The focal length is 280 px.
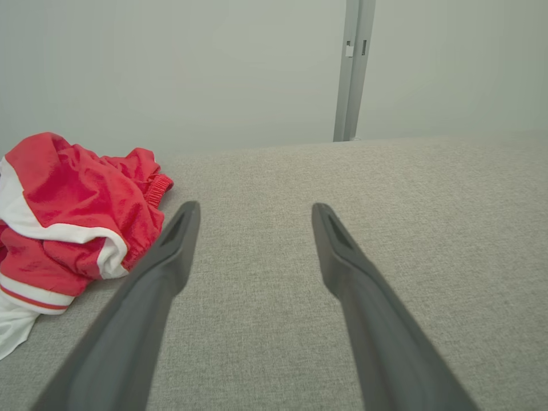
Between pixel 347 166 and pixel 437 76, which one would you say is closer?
pixel 347 166

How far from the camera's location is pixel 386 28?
69.5 cm

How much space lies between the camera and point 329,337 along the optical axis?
0.206m

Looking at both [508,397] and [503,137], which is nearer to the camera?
[508,397]

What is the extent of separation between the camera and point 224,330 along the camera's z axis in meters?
0.207

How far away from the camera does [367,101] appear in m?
0.794

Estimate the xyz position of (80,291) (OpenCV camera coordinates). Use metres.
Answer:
(-0.158, 0.071, 0.213)

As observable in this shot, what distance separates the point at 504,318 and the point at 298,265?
0.513 ft

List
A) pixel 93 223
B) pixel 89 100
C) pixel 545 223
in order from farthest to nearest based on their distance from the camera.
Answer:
1. pixel 89 100
2. pixel 545 223
3. pixel 93 223

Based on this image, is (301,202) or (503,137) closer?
(301,202)

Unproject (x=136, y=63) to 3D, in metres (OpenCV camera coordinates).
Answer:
(-0.334, -0.348, 0.636)

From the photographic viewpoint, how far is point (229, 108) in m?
0.733

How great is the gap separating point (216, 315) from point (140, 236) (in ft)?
0.317

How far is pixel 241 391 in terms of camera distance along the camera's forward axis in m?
0.180

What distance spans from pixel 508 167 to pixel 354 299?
44.5cm

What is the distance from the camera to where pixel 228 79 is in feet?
2.268

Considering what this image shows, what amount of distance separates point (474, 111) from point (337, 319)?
91.2 cm

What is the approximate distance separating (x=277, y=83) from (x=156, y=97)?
12.42 inches

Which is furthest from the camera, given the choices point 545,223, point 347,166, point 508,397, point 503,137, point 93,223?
point 503,137

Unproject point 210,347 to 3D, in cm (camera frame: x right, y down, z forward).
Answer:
(-4.6, 10.2, 19.8)

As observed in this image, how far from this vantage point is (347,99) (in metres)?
0.780

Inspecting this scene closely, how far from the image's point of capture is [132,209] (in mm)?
238

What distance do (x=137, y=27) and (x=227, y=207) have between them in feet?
1.836
